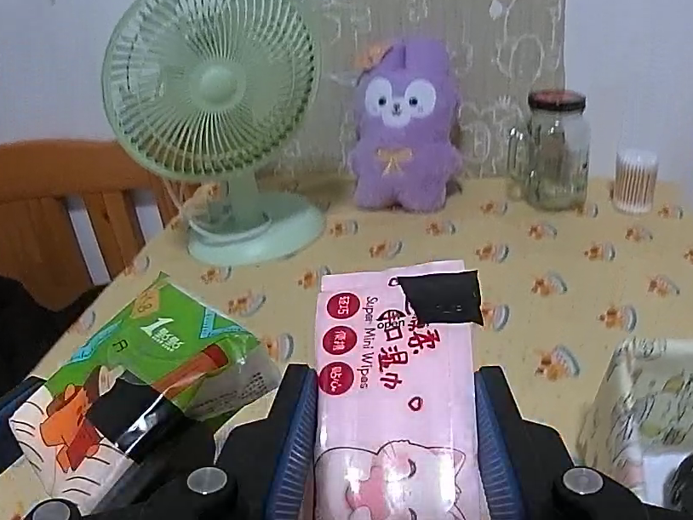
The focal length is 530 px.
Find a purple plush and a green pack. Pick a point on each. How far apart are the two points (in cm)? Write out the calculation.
Purple plush: pixel (402, 141), depth: about 63.7 cm
Green pack: pixel (142, 388), depth: about 11.9 cm
Offset across the image: about 18.4 cm
Depth offset = 63.7 - 11.9 = 51.8 cm
Total distance = sqrt(offset across the image^2 + depth offset^2) = sqrt(18.4^2 + 51.8^2) = 55.0 cm
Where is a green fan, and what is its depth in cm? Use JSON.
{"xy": [214, 107], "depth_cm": 45.3}
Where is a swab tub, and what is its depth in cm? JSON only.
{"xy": [636, 180], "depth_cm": 60.6}
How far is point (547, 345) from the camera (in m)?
0.420
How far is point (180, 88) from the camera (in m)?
0.441
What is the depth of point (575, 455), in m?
0.316
